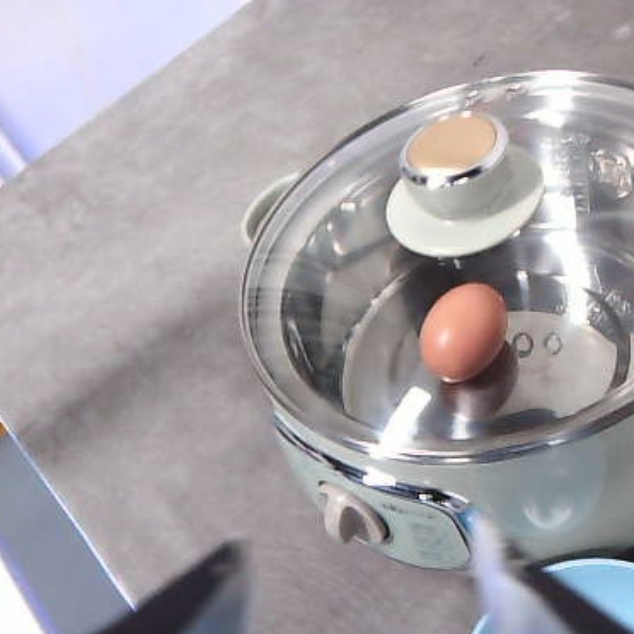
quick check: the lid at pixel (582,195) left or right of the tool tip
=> right
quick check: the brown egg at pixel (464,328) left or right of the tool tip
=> right
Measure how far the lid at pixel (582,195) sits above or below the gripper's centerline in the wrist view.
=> 2.9cm up
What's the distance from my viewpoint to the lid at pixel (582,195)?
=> 41.0cm
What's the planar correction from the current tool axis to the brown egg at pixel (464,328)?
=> 5.0cm right, then 3.4cm down
